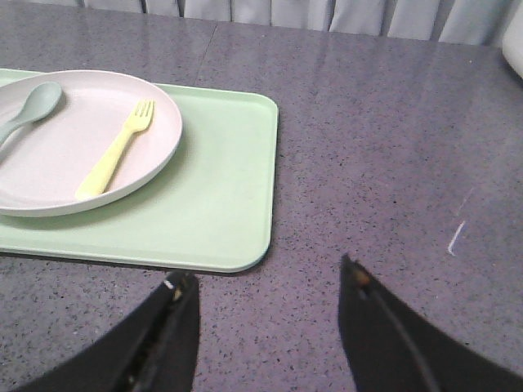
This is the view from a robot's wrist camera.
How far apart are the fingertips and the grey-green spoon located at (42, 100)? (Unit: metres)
0.442 metres
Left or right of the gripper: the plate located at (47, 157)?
left
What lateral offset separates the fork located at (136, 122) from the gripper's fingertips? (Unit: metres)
left by 0.144 metres
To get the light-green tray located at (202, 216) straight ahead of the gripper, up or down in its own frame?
down
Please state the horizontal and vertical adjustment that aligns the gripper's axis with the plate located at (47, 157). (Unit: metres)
left by 0.217 metres, then down by 0.044 metres
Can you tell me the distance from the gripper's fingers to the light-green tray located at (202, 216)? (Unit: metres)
0.254 metres
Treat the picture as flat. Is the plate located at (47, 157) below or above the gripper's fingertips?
above
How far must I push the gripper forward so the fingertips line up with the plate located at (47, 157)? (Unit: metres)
0.292 metres
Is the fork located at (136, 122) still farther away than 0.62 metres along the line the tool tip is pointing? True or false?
false
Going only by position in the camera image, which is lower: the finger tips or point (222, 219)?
the finger tips
